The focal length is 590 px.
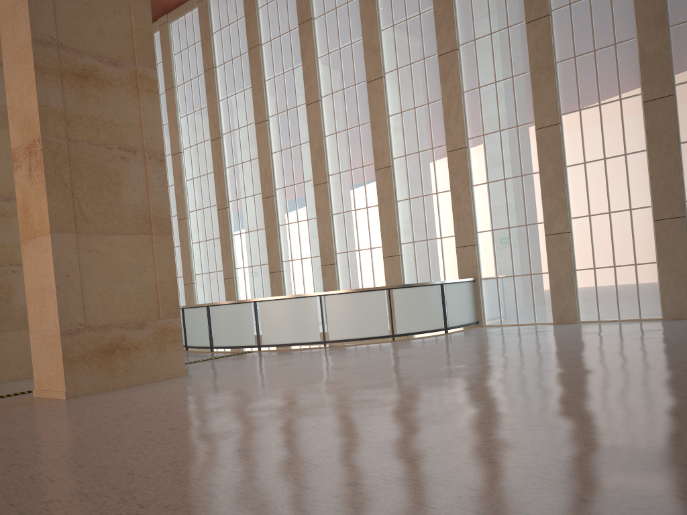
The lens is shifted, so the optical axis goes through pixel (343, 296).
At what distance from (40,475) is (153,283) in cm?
821

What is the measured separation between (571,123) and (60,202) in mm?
15147

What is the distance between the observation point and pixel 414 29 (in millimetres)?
22345

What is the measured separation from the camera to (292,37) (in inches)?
1032

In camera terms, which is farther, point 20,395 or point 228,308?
point 228,308

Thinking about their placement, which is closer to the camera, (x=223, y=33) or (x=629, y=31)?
(x=629, y=31)

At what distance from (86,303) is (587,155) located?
599 inches

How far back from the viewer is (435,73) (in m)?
21.9

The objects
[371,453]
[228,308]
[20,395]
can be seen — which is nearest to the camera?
[371,453]

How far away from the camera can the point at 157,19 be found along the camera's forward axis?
105 feet

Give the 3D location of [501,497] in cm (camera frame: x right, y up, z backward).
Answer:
(121, -155, -456)

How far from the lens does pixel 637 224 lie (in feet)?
58.9

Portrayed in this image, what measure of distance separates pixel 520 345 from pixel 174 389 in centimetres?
813

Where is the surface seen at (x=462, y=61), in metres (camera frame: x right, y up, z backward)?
(4.25, 8.39, -21.19)

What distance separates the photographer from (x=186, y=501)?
519cm

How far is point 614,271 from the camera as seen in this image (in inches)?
724

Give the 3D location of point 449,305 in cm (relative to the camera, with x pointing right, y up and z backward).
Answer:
(355, -30, -1984)

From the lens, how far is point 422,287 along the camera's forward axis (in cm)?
1916

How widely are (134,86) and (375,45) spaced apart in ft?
39.3

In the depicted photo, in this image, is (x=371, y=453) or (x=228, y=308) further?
(x=228, y=308)

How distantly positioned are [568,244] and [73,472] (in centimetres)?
1662

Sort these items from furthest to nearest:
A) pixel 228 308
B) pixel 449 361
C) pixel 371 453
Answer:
pixel 228 308
pixel 449 361
pixel 371 453

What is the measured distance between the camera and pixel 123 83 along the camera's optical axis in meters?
14.1
